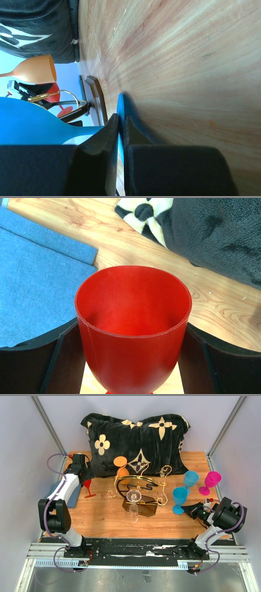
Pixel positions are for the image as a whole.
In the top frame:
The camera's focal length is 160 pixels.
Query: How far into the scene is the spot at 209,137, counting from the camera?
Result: 6.7 centimetres, roughly.
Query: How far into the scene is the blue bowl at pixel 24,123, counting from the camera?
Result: 15.3 centimetres, roughly.
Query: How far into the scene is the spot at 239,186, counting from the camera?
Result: 2.9 centimetres, roughly.
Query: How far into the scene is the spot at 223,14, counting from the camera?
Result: 5.0 centimetres, roughly.
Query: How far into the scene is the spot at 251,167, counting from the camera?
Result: 5.2 centimetres, roughly.
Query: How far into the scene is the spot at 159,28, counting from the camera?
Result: 8.5 centimetres, roughly.
